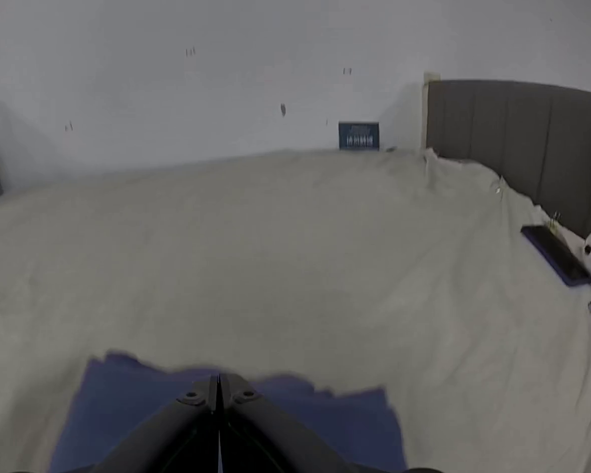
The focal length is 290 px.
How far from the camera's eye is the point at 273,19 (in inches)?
35.97

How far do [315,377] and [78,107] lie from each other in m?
1.392

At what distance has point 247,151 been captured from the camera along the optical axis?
113.3cm

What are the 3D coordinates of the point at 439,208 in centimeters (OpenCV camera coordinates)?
(28.5, -5.5, 52.5)

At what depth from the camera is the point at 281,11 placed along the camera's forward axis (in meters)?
0.900

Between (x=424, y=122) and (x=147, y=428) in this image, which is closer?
(x=147, y=428)

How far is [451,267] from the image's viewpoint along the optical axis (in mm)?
359

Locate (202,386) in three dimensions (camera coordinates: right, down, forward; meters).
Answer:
(-0.031, 0.054, 0.088)

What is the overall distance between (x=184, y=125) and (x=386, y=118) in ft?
2.751

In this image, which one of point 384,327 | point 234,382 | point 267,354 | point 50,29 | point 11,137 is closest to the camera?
point 234,382

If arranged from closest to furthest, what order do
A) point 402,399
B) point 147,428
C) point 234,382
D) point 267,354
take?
point 147,428 < point 234,382 < point 402,399 < point 267,354

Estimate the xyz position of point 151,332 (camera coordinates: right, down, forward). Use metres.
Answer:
(-0.145, 0.099, 0.256)

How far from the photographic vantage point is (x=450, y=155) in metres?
0.900

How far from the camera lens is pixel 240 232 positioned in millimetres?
453

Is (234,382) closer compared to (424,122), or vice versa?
(234,382)

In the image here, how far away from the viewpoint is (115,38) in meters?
0.841

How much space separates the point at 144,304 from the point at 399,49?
1273mm

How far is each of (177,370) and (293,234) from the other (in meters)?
0.274

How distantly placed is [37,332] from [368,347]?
1.215ft

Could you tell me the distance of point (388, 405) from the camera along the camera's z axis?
0.656ft

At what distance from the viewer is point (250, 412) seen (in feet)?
0.234

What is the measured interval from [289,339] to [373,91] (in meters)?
1.115

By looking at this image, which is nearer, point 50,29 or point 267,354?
point 267,354
